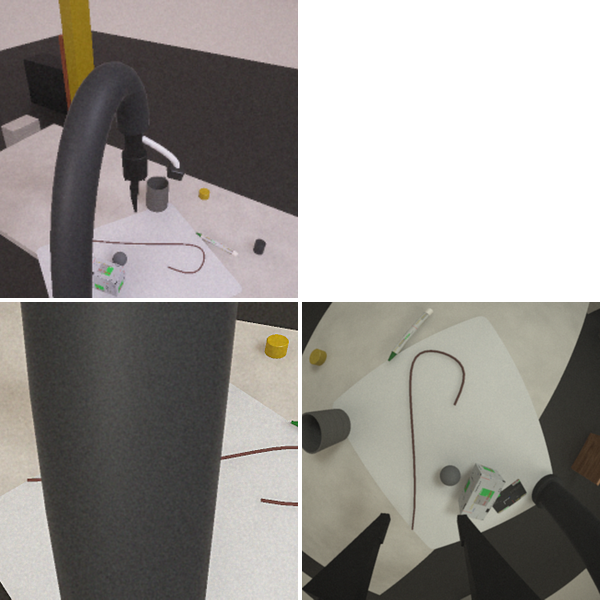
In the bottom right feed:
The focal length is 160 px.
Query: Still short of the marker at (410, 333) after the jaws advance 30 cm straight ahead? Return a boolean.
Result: false
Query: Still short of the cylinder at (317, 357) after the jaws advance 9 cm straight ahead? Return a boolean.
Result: true
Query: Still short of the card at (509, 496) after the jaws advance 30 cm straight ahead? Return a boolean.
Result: false
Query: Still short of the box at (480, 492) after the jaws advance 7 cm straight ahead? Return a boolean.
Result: true
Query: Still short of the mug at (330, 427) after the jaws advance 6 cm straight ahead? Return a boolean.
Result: true
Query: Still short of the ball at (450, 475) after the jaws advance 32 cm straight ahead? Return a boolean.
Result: false
